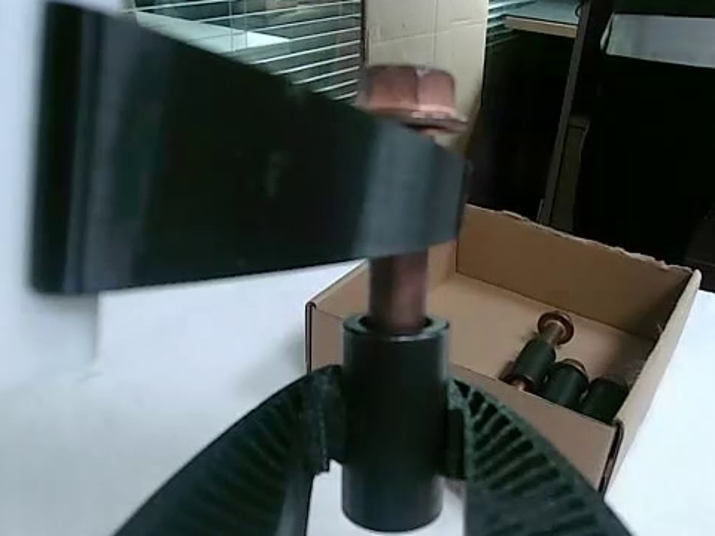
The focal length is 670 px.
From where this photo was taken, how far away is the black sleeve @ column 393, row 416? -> approx. 12.4cm
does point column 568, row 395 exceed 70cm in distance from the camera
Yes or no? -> no
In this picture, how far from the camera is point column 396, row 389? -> approx. 12.3cm
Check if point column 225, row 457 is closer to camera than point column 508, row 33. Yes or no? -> yes
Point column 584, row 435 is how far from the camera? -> approx. 25.7cm
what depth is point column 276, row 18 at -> approx. 108.5cm
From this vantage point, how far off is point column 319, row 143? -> approx. 7.7cm
